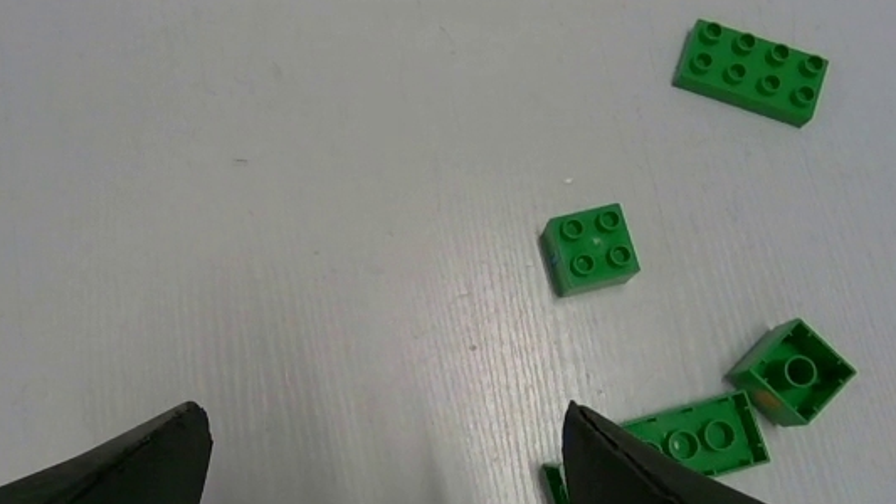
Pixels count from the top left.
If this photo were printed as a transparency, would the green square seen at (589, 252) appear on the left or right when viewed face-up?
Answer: Right
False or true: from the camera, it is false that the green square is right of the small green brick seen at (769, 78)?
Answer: True
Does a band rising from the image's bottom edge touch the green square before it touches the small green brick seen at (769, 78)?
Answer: Yes
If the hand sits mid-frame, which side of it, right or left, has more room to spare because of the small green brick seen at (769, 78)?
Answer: Left
